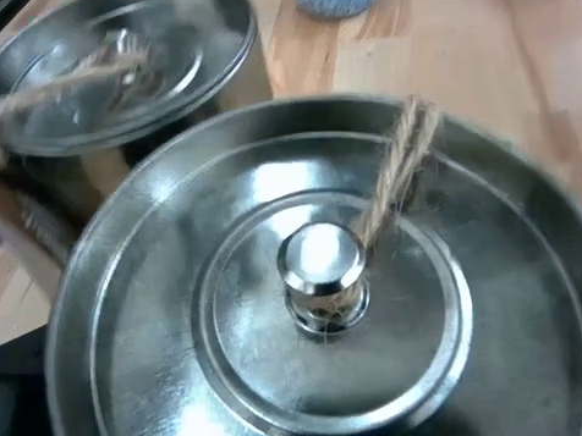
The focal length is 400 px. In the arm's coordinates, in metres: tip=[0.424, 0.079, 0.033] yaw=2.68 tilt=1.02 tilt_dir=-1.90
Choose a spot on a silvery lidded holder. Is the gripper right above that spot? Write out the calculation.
Silvery lidded holder: at (322, 277)
Going straight down, the gripper lands at: (329, 282)
Gap right in the picture ~ 0.002 m
Gap up in the picture ~ -0.015 m
Picture right, in the arm's axes = (cos(yaw), sin(yaw)) = (cos(2.68), sin(2.68)) = (-0.895, 0.445)
Picture up, in the arm's axes = (-sin(yaw), cos(yaw)) = (-0.445, -0.895)
Move = gap right * picture right + gap up * picture up = 0.002 * (-0.895, 0.445) + (-0.015) * (-0.445, -0.895) = (0.005, 0.014) m
New position = tip + move = (0.424, 0.079) + (0.005, 0.014) = (0.429, 0.093) m
Distance to move = sqrt(0.005**2 + 0.014**2) = 0.015 m
Lined up (within 0.02 m)? 0.015 < 0.02, so yes
